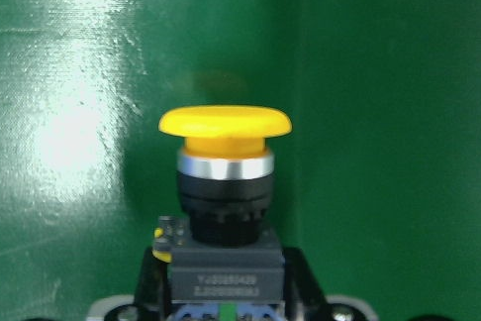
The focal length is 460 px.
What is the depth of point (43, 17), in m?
0.18
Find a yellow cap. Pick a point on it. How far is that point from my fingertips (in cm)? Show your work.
Where the fingertips would meet: at (229, 273), depth ≈ 16.0 cm
Yellow cap: at (225, 123), depth ≈ 14.0 cm
Forward = object depth - fingertip depth = 14.0 - 16.0 = -2.0 cm
Right of the fingertips ≈ -0.3 cm
Down from the fingertips ≈ -5.3 cm
Distance = sqrt(forward^2 + right^2 + down^2) = sqrt((-2.0)^2 + (-0.3)^2 + (-5.3)^2) = 5.7 cm
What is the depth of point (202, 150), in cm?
14.2
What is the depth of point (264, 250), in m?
0.14
